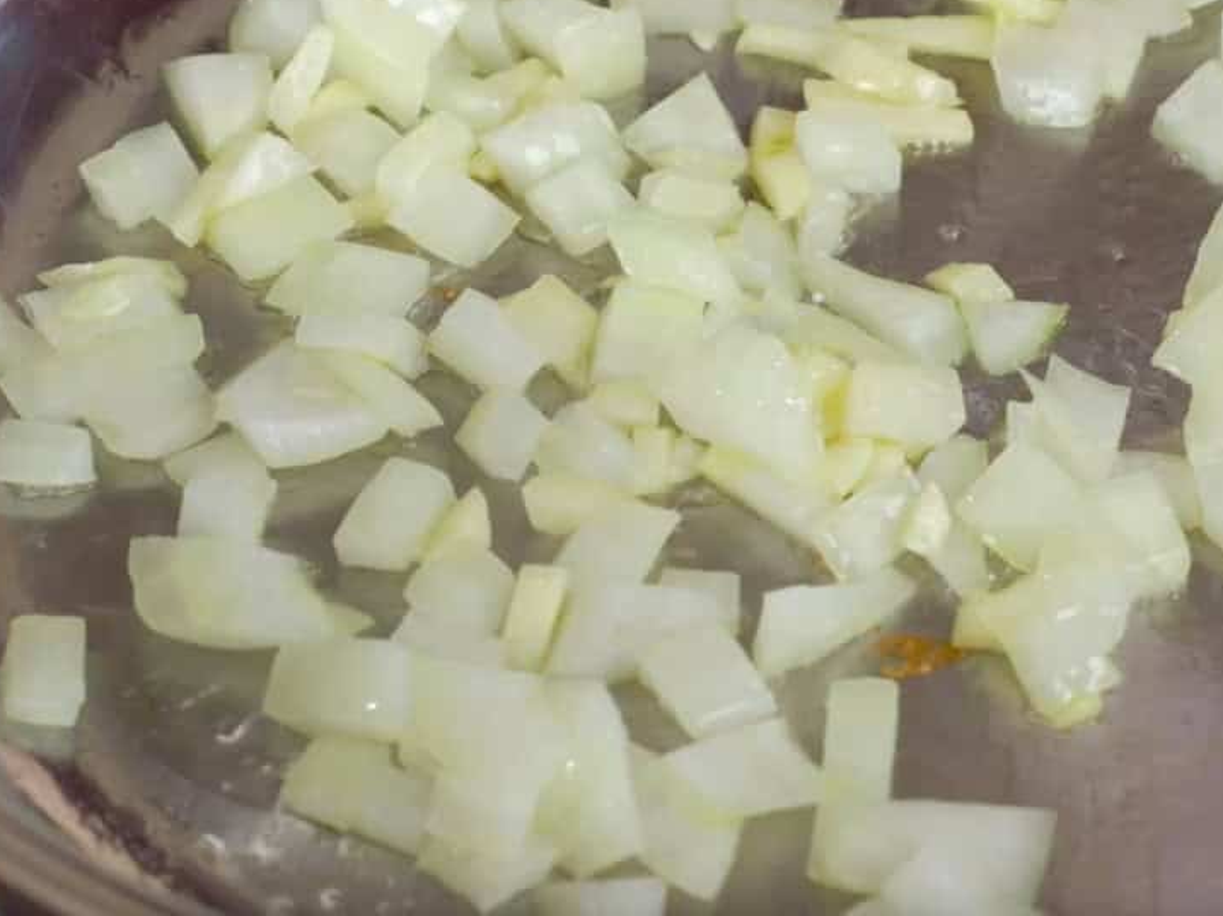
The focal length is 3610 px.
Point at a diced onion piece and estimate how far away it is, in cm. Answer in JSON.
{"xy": [227, 594], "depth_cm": 35.5}
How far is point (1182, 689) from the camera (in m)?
0.356
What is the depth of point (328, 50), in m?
0.406
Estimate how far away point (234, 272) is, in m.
0.392
